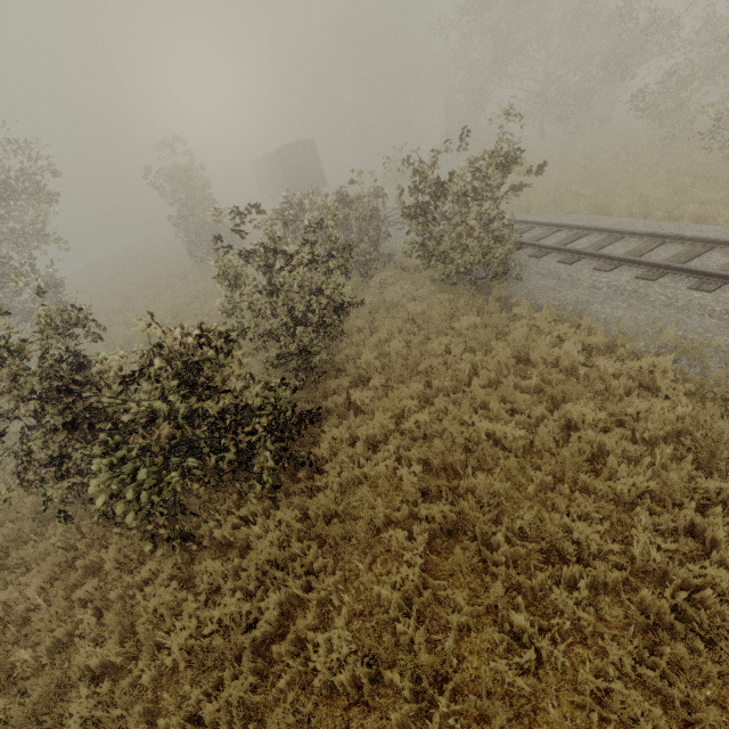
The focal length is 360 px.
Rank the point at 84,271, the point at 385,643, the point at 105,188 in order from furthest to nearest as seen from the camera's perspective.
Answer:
the point at 105,188, the point at 84,271, the point at 385,643

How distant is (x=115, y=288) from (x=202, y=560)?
26.9 metres

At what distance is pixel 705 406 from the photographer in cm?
564

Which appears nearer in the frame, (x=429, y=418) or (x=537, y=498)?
(x=537, y=498)

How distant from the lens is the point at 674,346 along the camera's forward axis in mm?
6547

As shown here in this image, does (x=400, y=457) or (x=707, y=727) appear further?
(x=400, y=457)

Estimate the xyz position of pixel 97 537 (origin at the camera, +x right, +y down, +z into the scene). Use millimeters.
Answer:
(-4995, 3227, 6816)

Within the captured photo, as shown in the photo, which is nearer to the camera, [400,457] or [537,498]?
[537,498]

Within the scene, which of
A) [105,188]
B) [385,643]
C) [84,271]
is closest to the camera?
[385,643]

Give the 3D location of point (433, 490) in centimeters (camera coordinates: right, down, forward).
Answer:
(103, 188, 544)

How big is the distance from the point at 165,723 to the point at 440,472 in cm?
482

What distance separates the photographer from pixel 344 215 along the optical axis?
12242 millimetres

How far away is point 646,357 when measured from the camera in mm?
6449

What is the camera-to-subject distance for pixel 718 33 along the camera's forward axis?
15766 mm

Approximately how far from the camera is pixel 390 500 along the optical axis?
19.9 ft

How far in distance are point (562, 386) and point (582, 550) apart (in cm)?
275

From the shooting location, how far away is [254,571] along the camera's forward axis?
5082 mm

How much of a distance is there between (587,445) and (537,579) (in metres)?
2.27

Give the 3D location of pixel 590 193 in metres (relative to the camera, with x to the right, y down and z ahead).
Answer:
(9.70, -7.35, 15.63)

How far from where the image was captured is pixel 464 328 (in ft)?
30.4
